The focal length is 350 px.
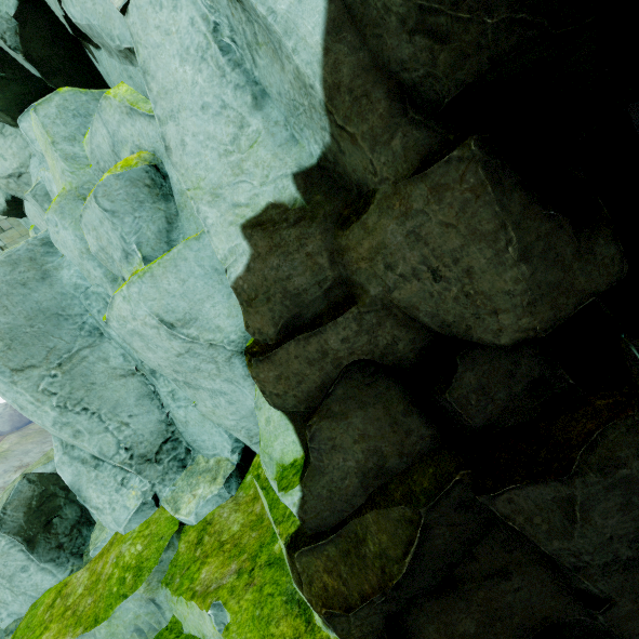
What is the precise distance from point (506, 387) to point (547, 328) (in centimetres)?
64

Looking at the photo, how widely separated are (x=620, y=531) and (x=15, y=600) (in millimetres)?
9122

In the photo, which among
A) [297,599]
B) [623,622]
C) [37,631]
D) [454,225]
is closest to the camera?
[454,225]

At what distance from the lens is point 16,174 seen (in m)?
8.18

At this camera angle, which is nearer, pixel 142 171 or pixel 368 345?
pixel 368 345

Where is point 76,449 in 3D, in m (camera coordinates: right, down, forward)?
(-4.27, 2.28, 6.18)

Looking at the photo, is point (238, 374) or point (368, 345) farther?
point (238, 374)

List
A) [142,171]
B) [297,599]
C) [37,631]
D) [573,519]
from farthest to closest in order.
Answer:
1. [37,631]
2. [142,171]
3. [297,599]
4. [573,519]

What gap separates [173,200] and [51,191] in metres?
3.97

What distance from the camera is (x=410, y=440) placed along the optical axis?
10.1ft

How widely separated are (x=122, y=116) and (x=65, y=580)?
7631 millimetres

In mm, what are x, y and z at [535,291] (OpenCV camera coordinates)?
(1536, -200, 2430)

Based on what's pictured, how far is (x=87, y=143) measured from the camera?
5.21 m

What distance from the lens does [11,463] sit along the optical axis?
33.1 m

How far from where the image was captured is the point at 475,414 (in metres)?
2.99

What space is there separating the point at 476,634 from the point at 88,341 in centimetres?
644

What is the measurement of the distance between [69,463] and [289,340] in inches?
217

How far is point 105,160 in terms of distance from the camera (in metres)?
5.19

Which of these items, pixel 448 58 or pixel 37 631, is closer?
pixel 448 58

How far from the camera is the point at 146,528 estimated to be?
5.82 metres

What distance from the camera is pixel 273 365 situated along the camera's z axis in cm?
325

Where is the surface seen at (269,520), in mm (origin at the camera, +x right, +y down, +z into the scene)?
(-695, 2825, 4915)

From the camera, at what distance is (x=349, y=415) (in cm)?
317
